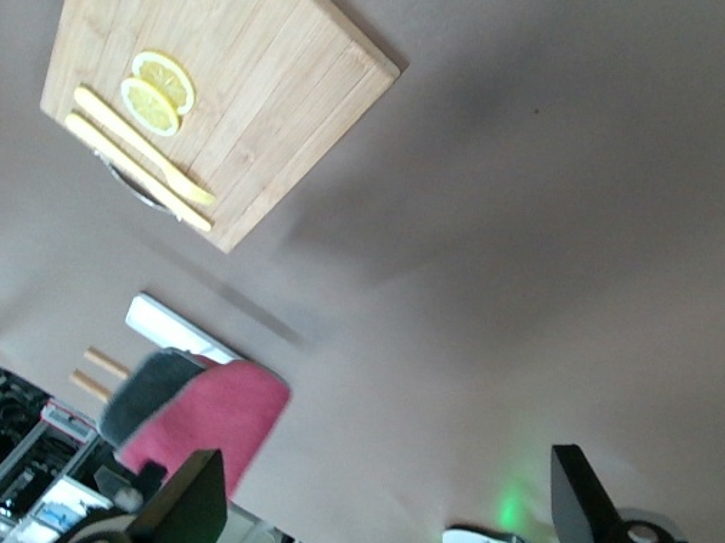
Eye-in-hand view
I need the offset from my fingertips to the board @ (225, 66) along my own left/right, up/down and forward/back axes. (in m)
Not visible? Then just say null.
0.148 m to the left, 0.175 m up and 0.301 m forward
